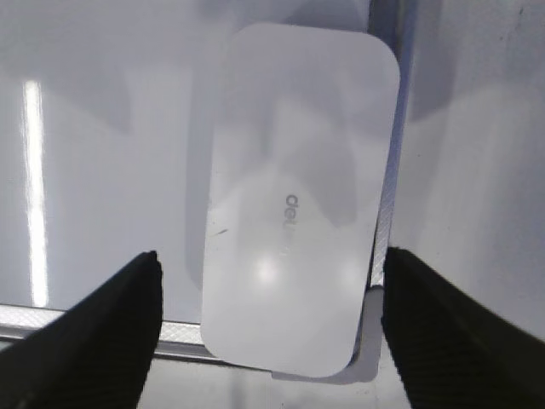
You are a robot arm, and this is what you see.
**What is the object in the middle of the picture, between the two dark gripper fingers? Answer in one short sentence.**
It is a white oblong object with rounded corners that looks like a whiteboard eraser.

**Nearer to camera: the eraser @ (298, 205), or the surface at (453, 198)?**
the eraser @ (298, 205)

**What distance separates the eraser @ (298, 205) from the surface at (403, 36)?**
about 8.4 centimeters

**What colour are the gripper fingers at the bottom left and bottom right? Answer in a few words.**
Black or very dark grey

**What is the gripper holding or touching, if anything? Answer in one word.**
Nothing

